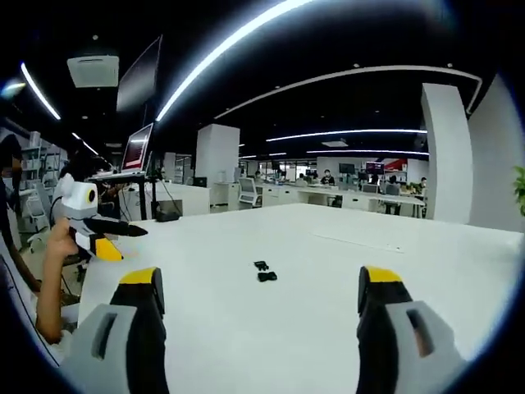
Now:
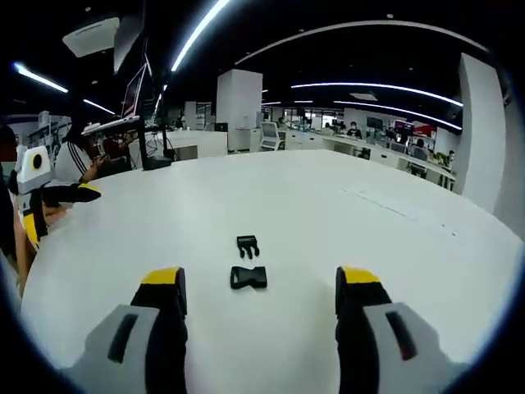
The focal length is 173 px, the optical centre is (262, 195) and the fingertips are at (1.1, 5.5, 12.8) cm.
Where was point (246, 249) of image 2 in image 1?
[261, 271]
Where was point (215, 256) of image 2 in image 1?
[238, 281]
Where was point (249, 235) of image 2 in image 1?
[261, 261]
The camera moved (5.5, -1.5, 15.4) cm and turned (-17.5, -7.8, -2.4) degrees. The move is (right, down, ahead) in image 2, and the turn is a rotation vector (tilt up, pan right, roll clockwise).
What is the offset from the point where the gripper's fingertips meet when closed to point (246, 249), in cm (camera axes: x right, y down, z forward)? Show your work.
Same point in image 1: (261, 271)
Lens distortion: small
Corrected for the turn = (261, 271) rotated by (17.5, 7.8, 2.4) degrees = (282, 214)
Disparity in x = 282 - 246 = 36 px
Pixels from centre = 282 - 262 = 20 px
Depth = (focal length × move right - pixels from centre × move ahead) / disparity = (173 × 5.5 - 20 × 15.4) / 36 = (951.5 - 308) / 36 = 643.5 / 36 = 17.9 cm
Right of the camera = (x - centre x) × depth / focal length = (246 - 262) × 17.9 / 173 = -1.7 cm
Down from the camera = (y - centre y) × depth / focal length = (249 - 195) × 17.9 / 173 = 5.6 cm
Offset = (right, down, depth) - fingertips = (-1.7, 5.6, 17.9) - (1.1, 5.5, 12.8) = (-2.8, 0.1, 5.1) cm
Would the fingertips close on that exact spot? no
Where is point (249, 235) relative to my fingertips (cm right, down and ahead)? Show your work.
Same point in image 1: (261, 261)
Lens distortion: small
Corrected for the turn = (261, 261) rotated by (17.5, 7.8, 2.4) degrees = (283, 206)
Disparity in x = 283 - 249 = 34 px
Pixels from centre = 283 - 262 = 21 px
Depth = (focal length × move right - pixels from centre × move ahead) / disparity = (173 × 5.5 - 21 × 15.4) / 34 = (951.5 - 323.4) / 34 = 628.1 / 34 = 18.5 cm
Right of the camera ≈ -1.3 cm
Down from the camera ≈ 4.4 cm
Offset = (right, down, depth) - fingertips = (-1.3, 4.4, 18.5) - (1.1, 5.5, 12.8) = (-2.4, -1.1, 5.7) cm
Would the fingertips close on that exact spot? no
